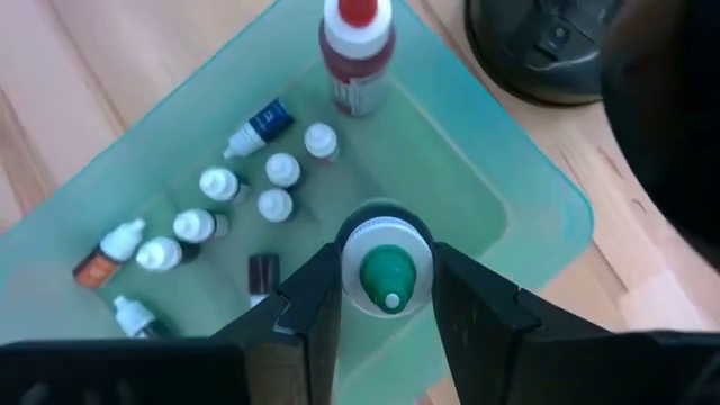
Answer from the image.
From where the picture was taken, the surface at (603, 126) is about 239 millimeters away.
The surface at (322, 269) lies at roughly 88 millimeters from the camera.
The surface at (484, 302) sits 74 millimeters from the camera.
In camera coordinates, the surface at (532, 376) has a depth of 59 millimeters.
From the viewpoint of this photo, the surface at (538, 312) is 67 millimeters away.
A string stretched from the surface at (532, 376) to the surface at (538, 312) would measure 13 millimeters.
